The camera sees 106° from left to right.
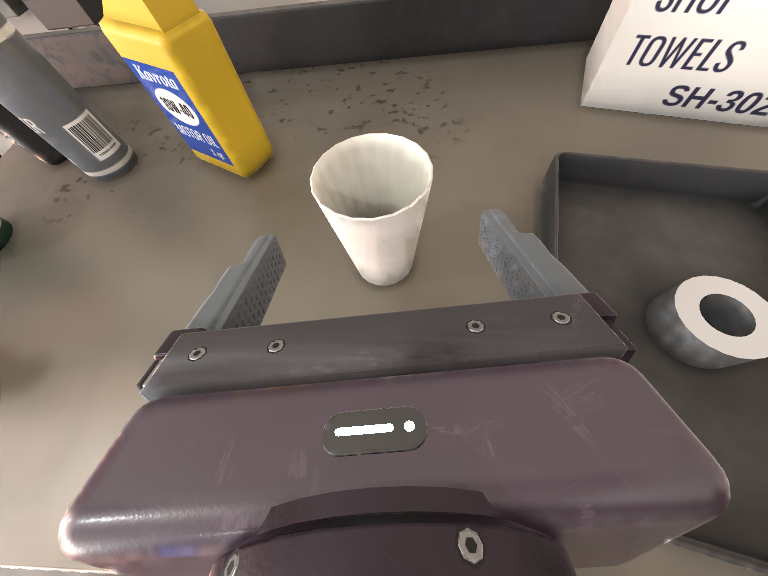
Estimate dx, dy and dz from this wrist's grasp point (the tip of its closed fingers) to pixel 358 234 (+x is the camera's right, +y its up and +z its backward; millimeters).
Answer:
(-14, 8, -32)

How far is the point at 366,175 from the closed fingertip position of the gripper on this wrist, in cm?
10.4

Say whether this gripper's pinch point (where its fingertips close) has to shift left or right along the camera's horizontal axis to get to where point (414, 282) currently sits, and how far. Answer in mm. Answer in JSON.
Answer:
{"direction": "right", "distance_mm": 32}

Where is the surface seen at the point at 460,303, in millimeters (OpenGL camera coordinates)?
(70, -14, -265)

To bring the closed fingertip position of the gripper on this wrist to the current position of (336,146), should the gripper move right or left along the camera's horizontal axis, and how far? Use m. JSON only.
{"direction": "left", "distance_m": 0.032}

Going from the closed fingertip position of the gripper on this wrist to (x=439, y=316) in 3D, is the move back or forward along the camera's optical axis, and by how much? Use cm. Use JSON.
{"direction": "back", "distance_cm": 8.6}

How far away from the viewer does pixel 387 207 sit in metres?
0.27

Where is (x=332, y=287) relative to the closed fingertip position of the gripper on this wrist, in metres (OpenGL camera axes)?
(-0.048, -0.027, -0.123)

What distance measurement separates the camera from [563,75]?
0.41 m

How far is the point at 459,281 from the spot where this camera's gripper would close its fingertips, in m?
0.14

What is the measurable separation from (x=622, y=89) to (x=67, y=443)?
0.67 meters

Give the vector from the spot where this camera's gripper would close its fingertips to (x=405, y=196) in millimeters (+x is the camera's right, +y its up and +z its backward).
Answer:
(21, 51, -86)

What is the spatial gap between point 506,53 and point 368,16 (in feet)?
0.72

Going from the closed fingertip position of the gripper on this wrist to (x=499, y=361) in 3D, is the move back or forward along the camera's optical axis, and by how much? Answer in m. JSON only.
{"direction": "back", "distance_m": 0.098}

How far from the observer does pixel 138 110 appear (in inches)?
18.49

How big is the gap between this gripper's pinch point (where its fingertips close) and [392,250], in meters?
0.06

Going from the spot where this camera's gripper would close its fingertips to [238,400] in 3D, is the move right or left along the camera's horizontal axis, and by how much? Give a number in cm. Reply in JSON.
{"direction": "left", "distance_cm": 2.8}

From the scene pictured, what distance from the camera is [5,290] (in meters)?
0.32

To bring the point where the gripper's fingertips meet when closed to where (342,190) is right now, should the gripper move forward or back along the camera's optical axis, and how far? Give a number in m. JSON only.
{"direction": "forward", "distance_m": 0.076}

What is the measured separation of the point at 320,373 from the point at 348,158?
199mm
